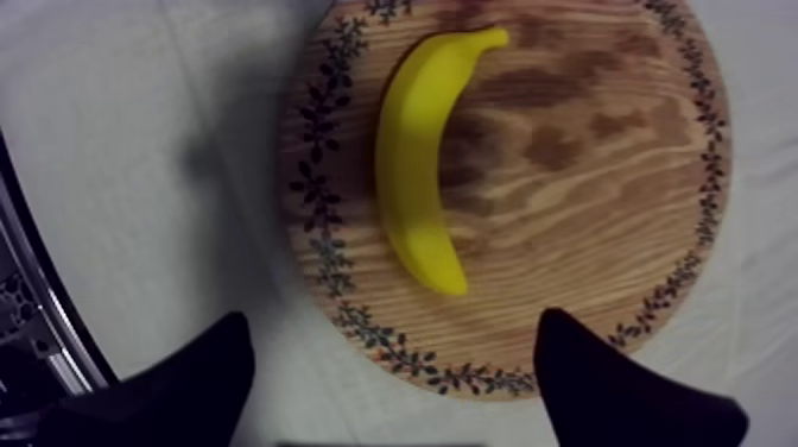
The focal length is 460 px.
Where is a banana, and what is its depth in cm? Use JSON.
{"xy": [416, 168], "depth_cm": 21.6}
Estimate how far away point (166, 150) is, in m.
0.22
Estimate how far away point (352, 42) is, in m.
0.22
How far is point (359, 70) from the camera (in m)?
0.22
